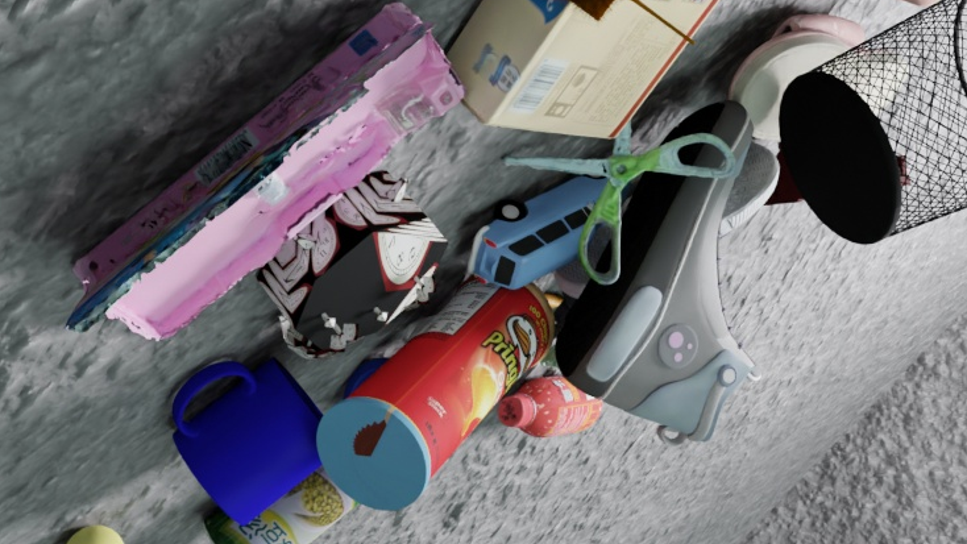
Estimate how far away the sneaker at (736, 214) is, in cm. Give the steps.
Edges: (565, 301), (778, 163)
True size across the line of sight: about 21.9 cm
Size in pixels = sqrt((778 - 565)^2 + (301 - 163)^2) = 254 px
Focal length: about 1210 px
Distance = focal length * true size / size in pixels = 1210 * 21.9 / 254 = 104.3 cm
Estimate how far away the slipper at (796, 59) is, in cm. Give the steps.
Edges: (853, 22), (754, 138)
True size across the line of sight: about 13.4 cm
Size in pixels = sqrt((853 - 754)^2 + (138 - 22)^2) = 153 px
Distance = focal length * true size / size in pixels = 1210 * 13.4 / 153 = 106.0 cm
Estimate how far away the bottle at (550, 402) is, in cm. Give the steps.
Edges: (497, 413), (603, 403)
True size across the line of sight: about 10.7 cm
Size in pixels = sqrt((603 - 497)^2 + (413 - 403)^2) = 106 px
Distance = focal length * true size / size in pixels = 1210 * 10.7 / 106 = 122.1 cm
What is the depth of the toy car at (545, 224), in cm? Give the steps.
Edges: (471, 250), (603, 191)
True size across the line of sight: about 11.1 cm
Size in pixels = sqrt((603 - 471)^2 + (250 - 191)^2) = 145 px
Distance = focal length * true size / size in pixels = 1210 * 11.1 / 145 = 92.6 cm
